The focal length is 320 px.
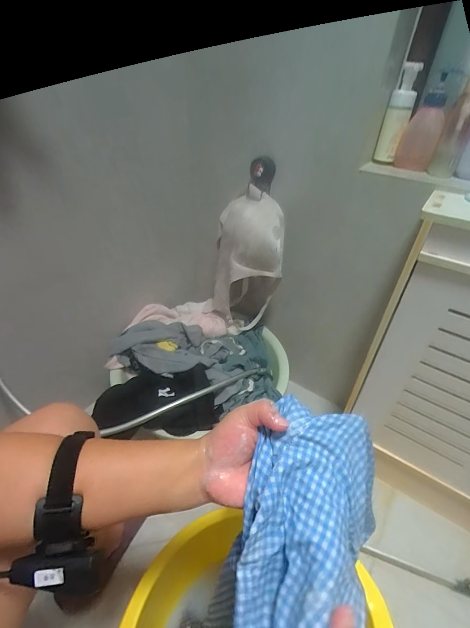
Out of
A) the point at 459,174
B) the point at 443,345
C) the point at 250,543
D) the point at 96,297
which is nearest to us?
the point at 250,543

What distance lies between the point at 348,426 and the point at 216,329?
0.659 metres

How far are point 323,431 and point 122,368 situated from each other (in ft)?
2.111

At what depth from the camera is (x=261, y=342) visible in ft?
3.023

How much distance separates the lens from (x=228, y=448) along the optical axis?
0.282 m

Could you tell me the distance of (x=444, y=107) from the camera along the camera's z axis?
601 mm

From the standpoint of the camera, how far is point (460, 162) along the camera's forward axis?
0.617 meters

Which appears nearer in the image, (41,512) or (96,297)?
(41,512)

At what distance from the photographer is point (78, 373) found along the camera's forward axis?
0.818 m

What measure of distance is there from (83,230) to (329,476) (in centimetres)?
81.3

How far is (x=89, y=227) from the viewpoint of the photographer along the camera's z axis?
32.63 inches

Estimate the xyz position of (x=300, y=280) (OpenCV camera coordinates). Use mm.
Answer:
(171, -89, 829)

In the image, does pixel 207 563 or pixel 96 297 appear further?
pixel 96 297

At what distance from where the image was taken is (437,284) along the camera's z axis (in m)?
0.534

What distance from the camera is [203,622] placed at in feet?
1.745

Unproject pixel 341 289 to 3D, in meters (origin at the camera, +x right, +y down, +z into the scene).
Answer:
(0.281, -0.065, 0.834)

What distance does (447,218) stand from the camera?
18.69 inches

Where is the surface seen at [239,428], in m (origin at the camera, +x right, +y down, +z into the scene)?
(0.004, 0.104, 0.287)

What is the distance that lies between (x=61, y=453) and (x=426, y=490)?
79.7 cm

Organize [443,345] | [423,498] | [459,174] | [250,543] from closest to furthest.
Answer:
[250,543], [443,345], [459,174], [423,498]

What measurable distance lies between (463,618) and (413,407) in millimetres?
392

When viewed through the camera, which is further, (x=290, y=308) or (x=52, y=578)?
(x=290, y=308)

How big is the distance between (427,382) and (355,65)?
0.578 metres
